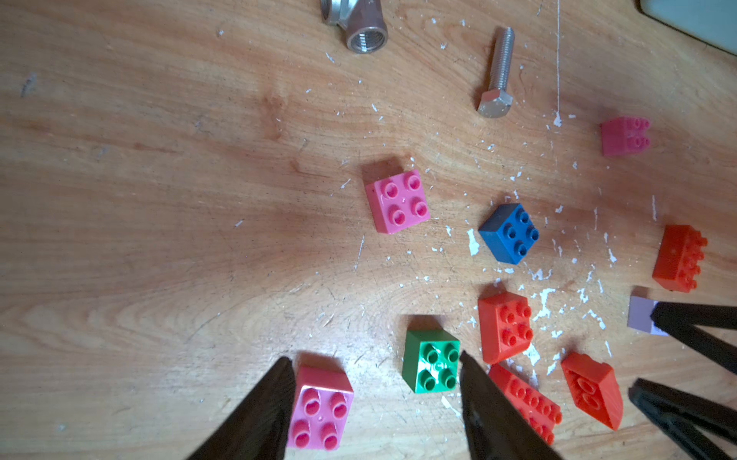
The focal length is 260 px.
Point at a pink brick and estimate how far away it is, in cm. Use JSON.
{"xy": [397, 200], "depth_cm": 15.9}
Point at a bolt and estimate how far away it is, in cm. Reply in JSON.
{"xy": [495, 104], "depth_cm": 18.9}
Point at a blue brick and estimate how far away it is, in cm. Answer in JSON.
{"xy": [510, 234], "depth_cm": 19.3}
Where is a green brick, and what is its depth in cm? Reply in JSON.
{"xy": [431, 347], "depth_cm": 16.7}
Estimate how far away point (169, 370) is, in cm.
13.6
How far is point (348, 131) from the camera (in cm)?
16.8
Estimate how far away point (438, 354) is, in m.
0.166
